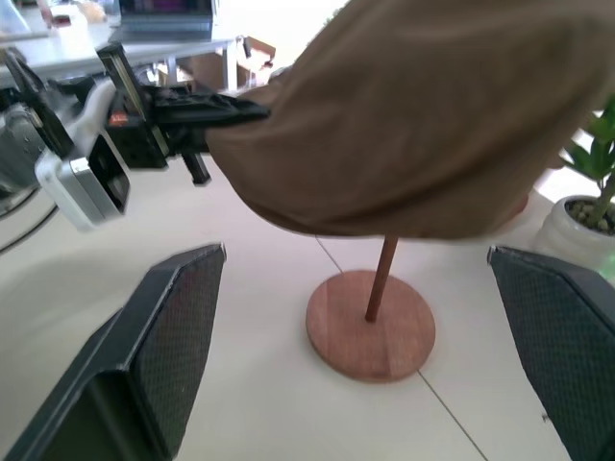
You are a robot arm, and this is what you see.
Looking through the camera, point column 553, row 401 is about 7.7cm away.
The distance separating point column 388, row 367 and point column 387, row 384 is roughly 1.7cm.
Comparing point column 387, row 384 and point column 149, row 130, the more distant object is point column 387, row 384.
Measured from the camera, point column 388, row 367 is 37.7cm away.
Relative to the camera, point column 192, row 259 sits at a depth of 8.1cm.
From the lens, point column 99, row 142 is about 23.2cm away.
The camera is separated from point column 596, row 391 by 6.5cm.
